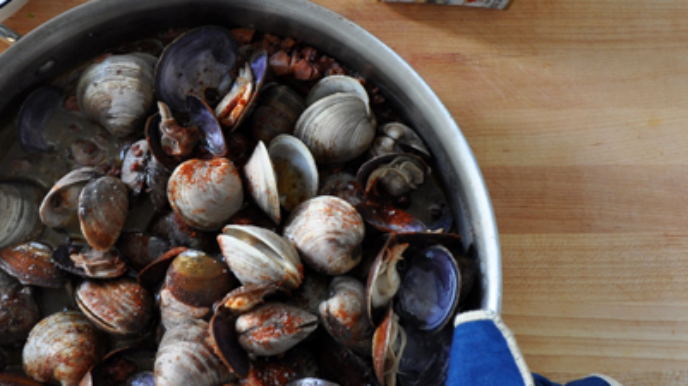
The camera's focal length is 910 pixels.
Operator: Any idea how wide the purple-tinted clam shell located at 196,67 is?
Robot: About 5.5 cm
Operator: Can you tell how far the pile of clam located at 206,294 is from the camera?
Robot: About 49.3 cm
